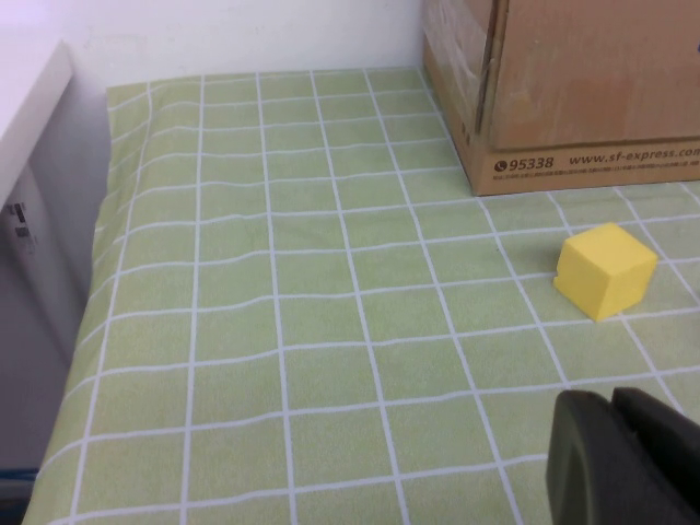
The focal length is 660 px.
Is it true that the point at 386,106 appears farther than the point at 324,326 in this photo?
Yes

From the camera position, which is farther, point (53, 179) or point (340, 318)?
point (53, 179)

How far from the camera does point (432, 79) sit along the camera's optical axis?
59.1 centimetres

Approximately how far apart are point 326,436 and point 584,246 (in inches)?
7.03

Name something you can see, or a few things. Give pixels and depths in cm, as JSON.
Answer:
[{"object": "yellow cube", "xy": [604, 268], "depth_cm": 35.8}]

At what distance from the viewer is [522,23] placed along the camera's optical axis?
0.376 metres

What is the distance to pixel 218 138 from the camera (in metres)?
0.534

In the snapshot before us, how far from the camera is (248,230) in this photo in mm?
444

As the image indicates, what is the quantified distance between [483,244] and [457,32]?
15.5cm

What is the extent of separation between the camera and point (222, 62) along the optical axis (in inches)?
24.63

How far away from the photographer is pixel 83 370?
36.3 centimetres

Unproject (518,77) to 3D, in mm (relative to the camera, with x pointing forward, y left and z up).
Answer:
(400, -104, 117)

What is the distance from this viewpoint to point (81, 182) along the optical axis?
27.68 inches

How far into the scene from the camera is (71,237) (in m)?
0.751

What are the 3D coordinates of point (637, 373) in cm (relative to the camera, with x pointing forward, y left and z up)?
(35.0, -15.3, -5.4)

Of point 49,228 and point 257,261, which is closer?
point 257,261

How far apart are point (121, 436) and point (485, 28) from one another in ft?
0.988

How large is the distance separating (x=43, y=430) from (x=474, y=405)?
0.863 metres
